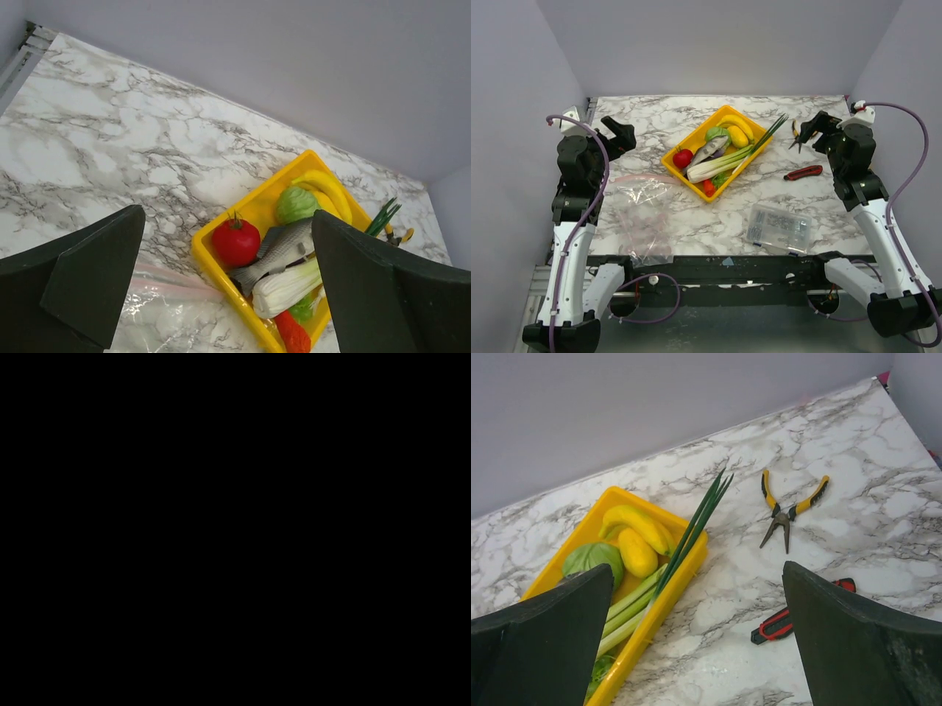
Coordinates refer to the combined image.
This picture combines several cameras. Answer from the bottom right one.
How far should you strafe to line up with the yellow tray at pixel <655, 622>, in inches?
2.9 inches left
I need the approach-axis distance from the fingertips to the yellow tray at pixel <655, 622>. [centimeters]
approx. 9.7 centimeters
